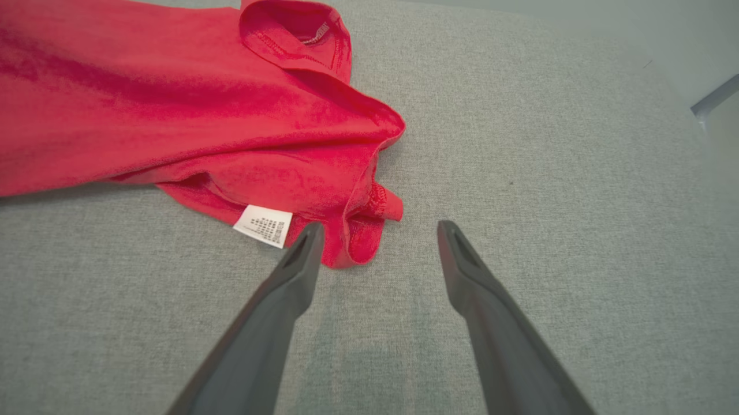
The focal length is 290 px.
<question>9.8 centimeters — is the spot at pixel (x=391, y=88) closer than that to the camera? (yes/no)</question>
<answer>no</answer>
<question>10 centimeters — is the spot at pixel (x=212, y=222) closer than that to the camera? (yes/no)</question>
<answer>no</answer>
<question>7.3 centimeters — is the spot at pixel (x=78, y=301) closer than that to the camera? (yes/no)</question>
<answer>no</answer>
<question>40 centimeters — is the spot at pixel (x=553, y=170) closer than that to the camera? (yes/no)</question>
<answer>yes</answer>
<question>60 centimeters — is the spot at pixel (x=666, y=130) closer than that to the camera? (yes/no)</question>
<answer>yes</answer>
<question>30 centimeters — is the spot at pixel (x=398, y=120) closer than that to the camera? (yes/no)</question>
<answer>yes</answer>
